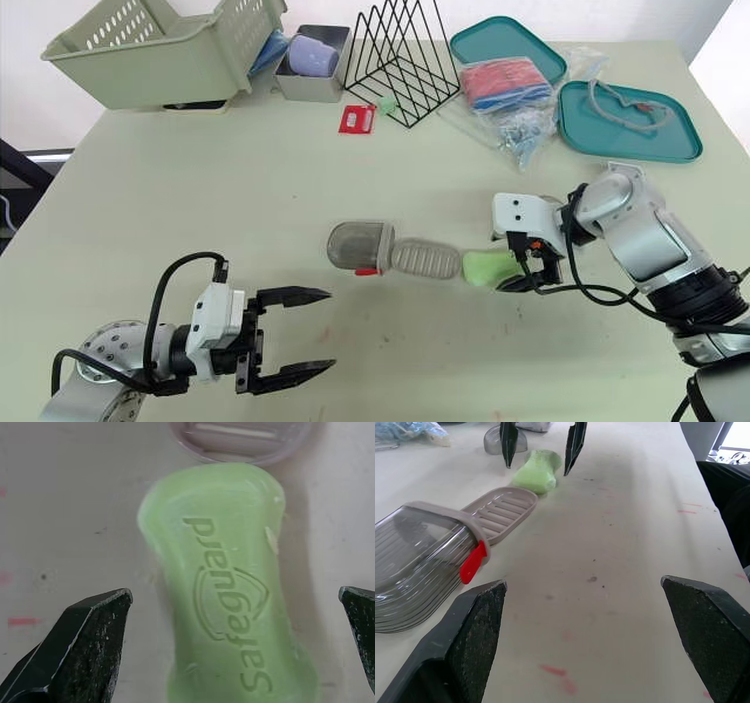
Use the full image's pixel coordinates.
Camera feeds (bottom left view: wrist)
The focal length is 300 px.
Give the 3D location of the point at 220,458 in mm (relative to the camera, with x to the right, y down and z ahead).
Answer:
(14, -44, 131)

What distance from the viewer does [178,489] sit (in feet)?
0.36

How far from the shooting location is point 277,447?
0.13 meters

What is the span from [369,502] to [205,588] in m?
0.09

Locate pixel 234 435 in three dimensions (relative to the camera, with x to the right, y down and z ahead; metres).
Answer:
(0.020, -0.055, 0.134)

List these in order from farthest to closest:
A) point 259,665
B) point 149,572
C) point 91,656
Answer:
point 149,572 → point 259,665 → point 91,656

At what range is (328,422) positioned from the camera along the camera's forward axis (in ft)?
0.44

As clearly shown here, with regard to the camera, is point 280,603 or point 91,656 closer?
point 91,656

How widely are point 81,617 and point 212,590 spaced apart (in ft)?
0.14

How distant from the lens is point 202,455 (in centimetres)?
13.2

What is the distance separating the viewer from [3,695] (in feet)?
0.19

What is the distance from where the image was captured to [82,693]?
6.6cm

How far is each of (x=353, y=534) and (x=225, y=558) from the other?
0.208 ft

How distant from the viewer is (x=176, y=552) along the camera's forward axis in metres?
0.10

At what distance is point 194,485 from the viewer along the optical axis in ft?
0.35

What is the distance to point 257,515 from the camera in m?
0.10

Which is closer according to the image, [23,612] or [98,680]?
[98,680]

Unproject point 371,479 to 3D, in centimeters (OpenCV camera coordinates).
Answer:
(7.9, -3.6, 12.8)

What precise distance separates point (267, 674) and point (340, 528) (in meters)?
0.07

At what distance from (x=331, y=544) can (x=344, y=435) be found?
0.164 ft

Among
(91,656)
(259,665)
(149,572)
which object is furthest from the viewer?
(149,572)

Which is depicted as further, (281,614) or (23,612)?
(23,612)

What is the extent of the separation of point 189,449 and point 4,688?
0.11 metres
